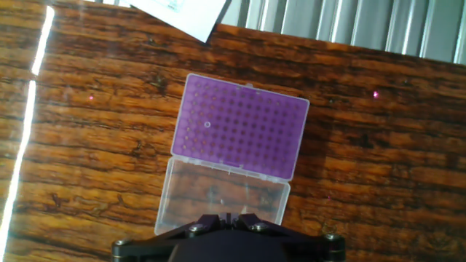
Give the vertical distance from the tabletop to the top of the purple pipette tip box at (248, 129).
Its top is 4.6 centimeters up.
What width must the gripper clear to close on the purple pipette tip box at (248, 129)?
About 8.0 centimeters.
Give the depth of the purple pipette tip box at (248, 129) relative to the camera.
It's roughly 32.0 centimeters from the lens.
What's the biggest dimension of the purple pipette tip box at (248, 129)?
Around 12.1 centimeters, longest side.
